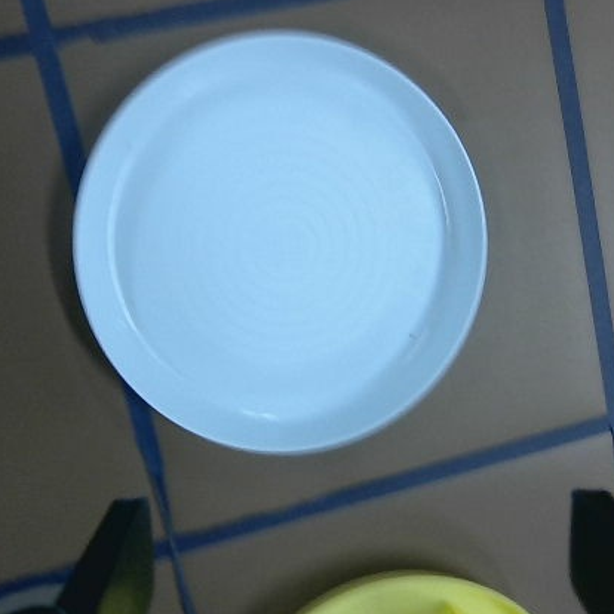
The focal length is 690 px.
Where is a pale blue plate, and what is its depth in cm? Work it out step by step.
Position in the image: (281, 239)
Edge pixels: (280, 31), (280, 454)
Apparent span = 454 − 31 = 423 px
Physical span ≈ 19.9 cm
Depth = focal length × physical span ÷ apparent span = 690 × 19.9 ÷ 423 = 32.5 cm
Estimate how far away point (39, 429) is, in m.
0.322
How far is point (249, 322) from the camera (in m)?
0.329
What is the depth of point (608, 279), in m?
0.358
